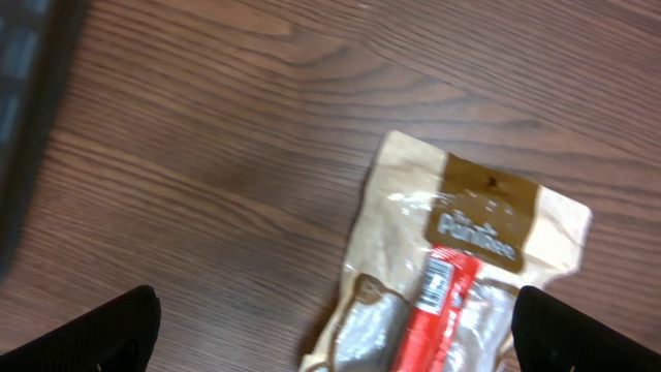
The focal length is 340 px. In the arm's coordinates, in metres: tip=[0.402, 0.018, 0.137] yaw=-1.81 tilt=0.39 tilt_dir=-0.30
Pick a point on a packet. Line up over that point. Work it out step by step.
Packet: pixel (467, 234)
Where the gripper would land: (324, 221)
Error right in the image ≈ 0.091 m
Error up in the image ≈ -0.003 m
Image right, in the arm's axes = (cos(yaw), sin(yaw)) = (cos(-1.81), sin(-1.81)) = (-0.237, -0.972)
Image up, in the arm's axes = (-sin(yaw), cos(yaw)) = (0.972, -0.237)
Move = error right × image right + error up × image up = 0.091 × (-0.237, -0.972) + (-0.003) × (0.972, -0.237) = (-0.024, -0.088) m
Goal = tip + move = (0.402, 0.018) + (-0.024, -0.088) = (0.378, -0.070) m
Length of the move = √((-0.024)² + (-0.088)²) = 0.091 m
Lined up before moving (within 0.02 m)? 0.091 ≥ 0.02, so no
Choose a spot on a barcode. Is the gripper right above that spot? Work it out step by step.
Barcode: pixel (439, 269)
Where the gripper would land: (324, 221)
Error right in the image ≈ 0.072 m
Error up in the image ≈ -0.025 m
Image right, in the arm's axes = (cos(yaw), sin(yaw)) = (cos(-1.81), sin(-1.81)) = (-0.237, -0.972)
Image up, in the arm's axes = (-sin(yaw), cos(yaw)) = (0.972, -0.237)
Move = error right × image right + error up × image up = 0.072 × (-0.237, -0.972) + (-0.025) × (0.972, -0.237) = (-0.041, -0.064) m
Goal = tip + move = (0.402, 0.018) + (-0.041, -0.064) = (0.361, -0.046) m
Length of the move = √((-0.041)² + (-0.064)²) = 0.076 m
Lined up (within 0.02 m)? 0.076 ≥ 0.02, so no
